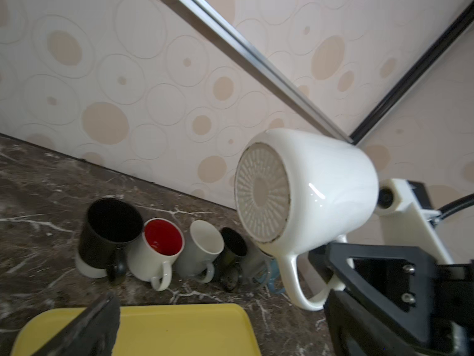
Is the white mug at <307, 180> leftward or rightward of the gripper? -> right
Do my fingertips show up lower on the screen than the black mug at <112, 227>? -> yes
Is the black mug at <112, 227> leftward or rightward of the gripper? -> left
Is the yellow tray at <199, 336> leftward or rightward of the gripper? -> left
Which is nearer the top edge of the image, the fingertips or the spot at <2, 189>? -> the spot at <2, 189>
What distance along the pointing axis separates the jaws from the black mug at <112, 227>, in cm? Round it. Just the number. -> 25
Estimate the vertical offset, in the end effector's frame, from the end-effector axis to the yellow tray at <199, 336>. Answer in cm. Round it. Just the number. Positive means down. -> 31
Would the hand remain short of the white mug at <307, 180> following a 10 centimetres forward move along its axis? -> no
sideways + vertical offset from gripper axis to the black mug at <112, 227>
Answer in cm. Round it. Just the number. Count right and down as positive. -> -19, 14
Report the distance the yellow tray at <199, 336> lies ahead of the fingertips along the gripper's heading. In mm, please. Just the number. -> 162
